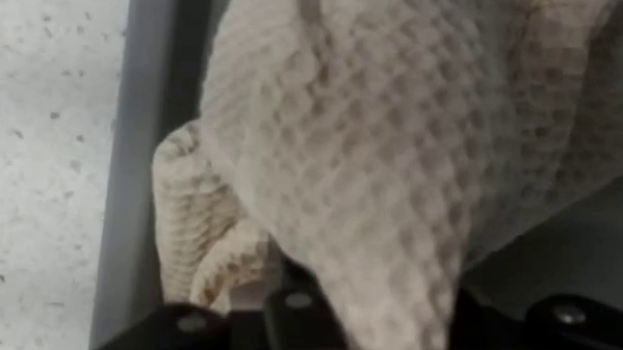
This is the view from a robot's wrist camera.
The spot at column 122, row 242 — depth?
Around 0.20 m.

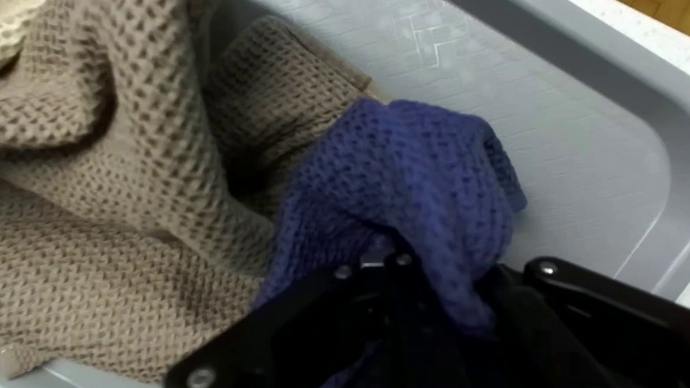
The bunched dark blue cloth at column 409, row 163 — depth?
Around 0.12 m.

